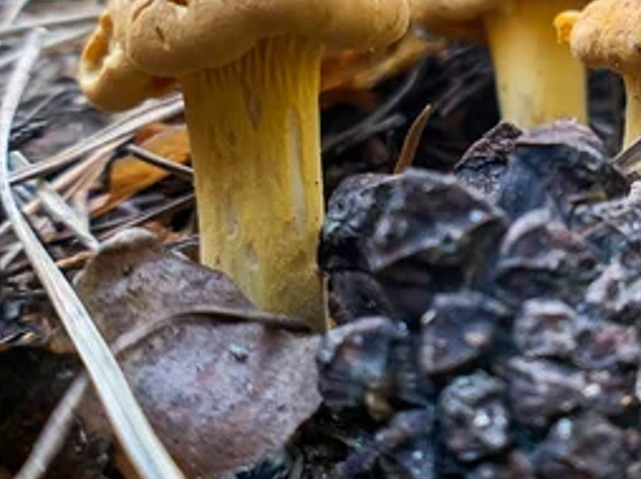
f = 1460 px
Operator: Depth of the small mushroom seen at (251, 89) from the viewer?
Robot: About 18 cm
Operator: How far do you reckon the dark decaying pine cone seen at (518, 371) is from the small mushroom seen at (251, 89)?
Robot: About 6 cm
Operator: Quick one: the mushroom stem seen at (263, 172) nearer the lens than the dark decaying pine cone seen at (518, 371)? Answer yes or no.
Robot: No
